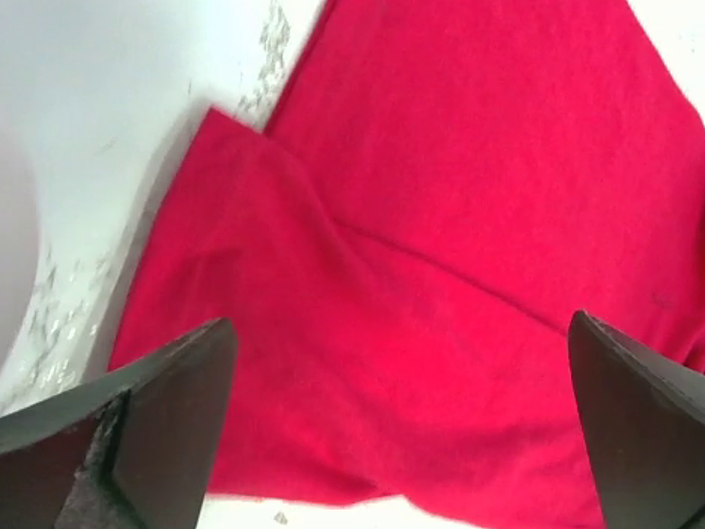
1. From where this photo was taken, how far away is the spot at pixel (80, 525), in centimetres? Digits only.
8.3
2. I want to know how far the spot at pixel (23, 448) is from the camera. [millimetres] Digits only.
75
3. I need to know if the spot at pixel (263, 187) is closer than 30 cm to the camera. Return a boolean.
True
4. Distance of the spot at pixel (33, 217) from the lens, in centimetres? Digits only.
18.2
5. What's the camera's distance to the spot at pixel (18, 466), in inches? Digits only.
2.8
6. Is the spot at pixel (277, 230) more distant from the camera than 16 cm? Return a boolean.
True
